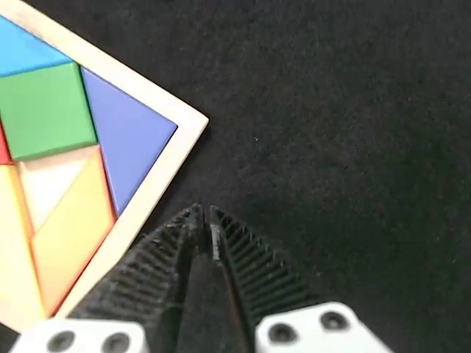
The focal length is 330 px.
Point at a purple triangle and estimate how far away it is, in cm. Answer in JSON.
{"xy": [126, 140], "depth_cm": 15.1}
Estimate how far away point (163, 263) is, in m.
0.099
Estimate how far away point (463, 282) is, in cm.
17.0
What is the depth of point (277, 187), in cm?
16.1
